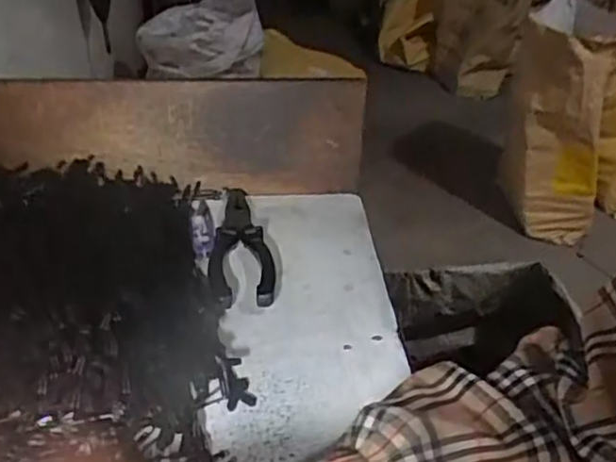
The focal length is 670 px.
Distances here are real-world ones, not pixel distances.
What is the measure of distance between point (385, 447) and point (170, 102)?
1.325 ft

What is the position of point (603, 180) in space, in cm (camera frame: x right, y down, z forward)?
(93.1, -15.9, 213.0)

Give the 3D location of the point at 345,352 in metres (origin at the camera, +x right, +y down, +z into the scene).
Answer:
(0.026, 0.083, 0.461)

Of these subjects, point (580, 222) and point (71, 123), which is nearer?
point (71, 123)

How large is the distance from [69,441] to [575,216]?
6.301 ft

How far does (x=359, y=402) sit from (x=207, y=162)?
1.002ft

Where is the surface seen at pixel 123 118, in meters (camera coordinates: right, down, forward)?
(-0.165, -0.101, 0.599)

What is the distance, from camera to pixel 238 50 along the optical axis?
104.18 inches

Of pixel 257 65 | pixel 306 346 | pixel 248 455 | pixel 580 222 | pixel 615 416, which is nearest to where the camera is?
pixel 615 416

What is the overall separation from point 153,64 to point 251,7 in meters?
0.518

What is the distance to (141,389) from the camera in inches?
15.64

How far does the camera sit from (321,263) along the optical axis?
557mm

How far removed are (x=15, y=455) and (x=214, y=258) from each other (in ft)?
0.691

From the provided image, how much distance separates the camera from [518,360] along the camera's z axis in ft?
1.119

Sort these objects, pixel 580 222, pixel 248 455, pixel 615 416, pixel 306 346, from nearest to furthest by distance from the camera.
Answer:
pixel 615 416 → pixel 248 455 → pixel 306 346 → pixel 580 222

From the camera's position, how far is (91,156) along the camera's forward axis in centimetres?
62.3

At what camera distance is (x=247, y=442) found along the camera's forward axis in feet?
1.287

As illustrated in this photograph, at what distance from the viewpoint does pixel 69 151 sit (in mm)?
616

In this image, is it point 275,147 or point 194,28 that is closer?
point 275,147

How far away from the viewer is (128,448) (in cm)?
38.2

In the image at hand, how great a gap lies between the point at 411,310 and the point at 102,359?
0.541 m

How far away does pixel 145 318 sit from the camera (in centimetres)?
44.3

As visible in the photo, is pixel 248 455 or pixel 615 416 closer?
pixel 615 416
